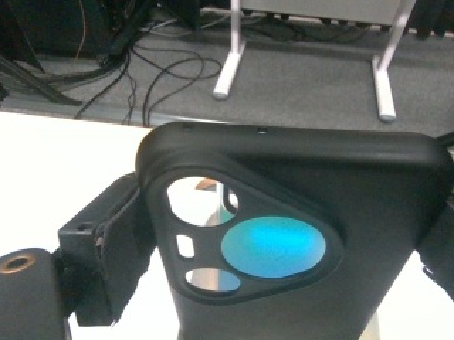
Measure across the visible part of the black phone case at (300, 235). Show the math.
Real span: about 7.2 cm
Endpoints: (153, 228), (419, 241)
Span in pixels = sqrt((419 - 153)^2 + (241 - 228)^2) = 266 px
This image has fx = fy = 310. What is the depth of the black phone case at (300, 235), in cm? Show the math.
Depth = focal length * real span / span in pixels = 310 * 7.2 / 266 = 8.4 cm
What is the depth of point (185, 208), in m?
0.289
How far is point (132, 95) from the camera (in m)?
1.400
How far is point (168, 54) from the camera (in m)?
1.617
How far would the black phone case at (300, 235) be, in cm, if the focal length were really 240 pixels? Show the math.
Depth = focal length * real span / span in pixels = 240 * 7.2 / 266 = 6.5 cm
